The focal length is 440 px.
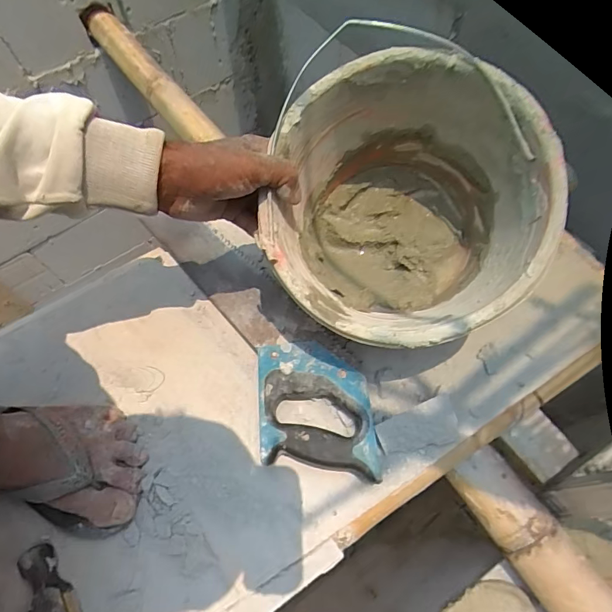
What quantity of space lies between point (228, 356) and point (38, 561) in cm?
25.2

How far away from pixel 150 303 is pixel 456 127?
0.39m

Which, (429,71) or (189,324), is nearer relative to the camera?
(429,71)

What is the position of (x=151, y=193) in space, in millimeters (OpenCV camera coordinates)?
(-118, -86, 338)

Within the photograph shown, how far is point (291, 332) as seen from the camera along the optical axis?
488mm

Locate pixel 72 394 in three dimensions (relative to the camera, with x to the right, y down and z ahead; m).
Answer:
(-0.259, 0.098, 0.491)

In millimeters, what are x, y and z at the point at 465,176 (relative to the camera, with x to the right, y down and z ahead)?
(173, -141, 479)

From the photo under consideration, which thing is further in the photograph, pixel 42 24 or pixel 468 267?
pixel 42 24

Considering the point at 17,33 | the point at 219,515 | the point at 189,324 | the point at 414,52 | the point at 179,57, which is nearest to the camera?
the point at 414,52

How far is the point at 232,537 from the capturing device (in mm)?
412

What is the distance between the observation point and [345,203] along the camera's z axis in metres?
0.52

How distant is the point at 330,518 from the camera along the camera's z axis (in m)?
0.41

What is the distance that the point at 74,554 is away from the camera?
418 millimetres

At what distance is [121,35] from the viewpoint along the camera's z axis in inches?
35.82

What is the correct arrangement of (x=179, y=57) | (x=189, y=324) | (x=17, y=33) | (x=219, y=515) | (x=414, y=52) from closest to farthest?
(x=414, y=52) → (x=219, y=515) → (x=189, y=324) → (x=17, y=33) → (x=179, y=57)

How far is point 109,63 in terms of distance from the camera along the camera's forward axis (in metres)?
0.95

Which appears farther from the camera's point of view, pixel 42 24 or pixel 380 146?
pixel 42 24

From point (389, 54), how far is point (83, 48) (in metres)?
0.86

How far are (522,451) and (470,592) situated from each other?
0.562 ft

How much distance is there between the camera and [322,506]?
1.380ft

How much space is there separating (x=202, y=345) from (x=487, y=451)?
13.62 inches

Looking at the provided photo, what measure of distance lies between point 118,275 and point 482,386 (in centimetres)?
44.6

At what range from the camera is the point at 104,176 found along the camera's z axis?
1.068ft
